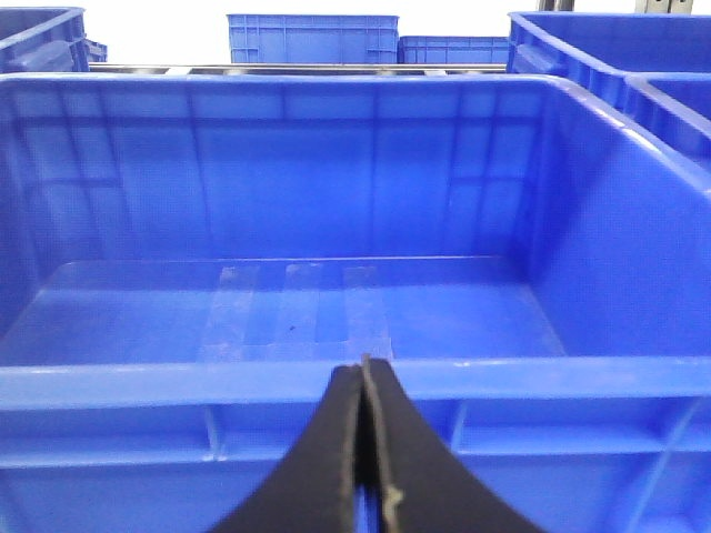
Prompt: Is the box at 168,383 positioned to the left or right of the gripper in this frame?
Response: Pretty sure it's left.

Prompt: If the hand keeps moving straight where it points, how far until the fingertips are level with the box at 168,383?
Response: Close to 3 centimetres.

